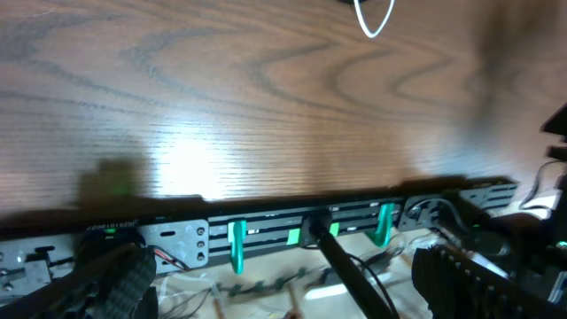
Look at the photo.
From the hand's current position, the black metal rail at column 266, row 231 is to the left.
Counting only the direction the gripper points, the black metal rail at column 266, row 231 is ahead of the jaw tips by 22.7 cm.
